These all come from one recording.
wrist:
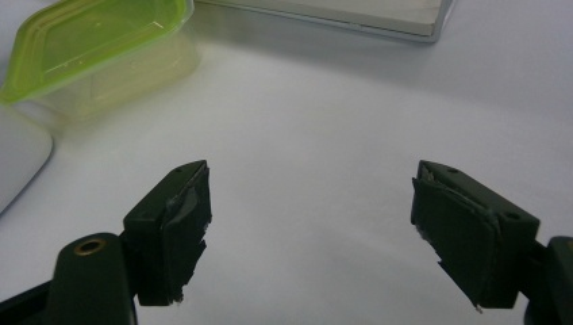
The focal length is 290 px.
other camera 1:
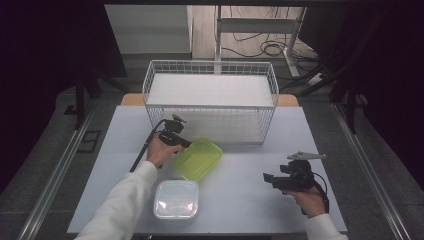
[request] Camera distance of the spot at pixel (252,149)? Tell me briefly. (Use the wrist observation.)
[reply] I'd estimate 0.201 meters.
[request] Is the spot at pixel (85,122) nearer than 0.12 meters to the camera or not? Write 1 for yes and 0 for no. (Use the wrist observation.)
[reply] 0
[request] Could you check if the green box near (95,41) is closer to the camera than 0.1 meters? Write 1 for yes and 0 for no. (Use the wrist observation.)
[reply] 0
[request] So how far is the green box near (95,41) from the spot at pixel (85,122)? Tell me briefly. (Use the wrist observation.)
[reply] About 0.068 meters apart.
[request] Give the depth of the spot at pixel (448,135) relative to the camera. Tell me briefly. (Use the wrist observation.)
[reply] Looks like 0.174 meters.
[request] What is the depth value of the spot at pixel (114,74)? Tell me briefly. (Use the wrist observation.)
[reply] Close to 0.275 meters.
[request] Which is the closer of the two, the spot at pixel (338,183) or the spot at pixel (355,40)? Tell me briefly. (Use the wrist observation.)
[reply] The spot at pixel (338,183) is nearer the lens.
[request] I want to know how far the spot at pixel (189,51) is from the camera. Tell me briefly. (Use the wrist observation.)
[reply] Maybe 0.264 meters.
